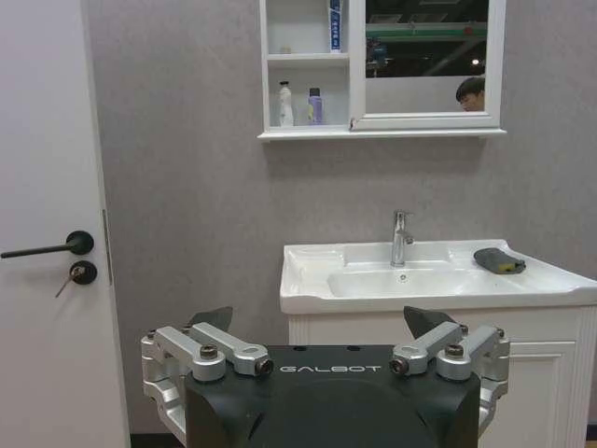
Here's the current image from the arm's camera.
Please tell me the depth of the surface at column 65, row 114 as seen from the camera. 2.4 ft
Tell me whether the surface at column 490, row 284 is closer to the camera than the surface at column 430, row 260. yep
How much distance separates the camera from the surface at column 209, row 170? 4.3 ft
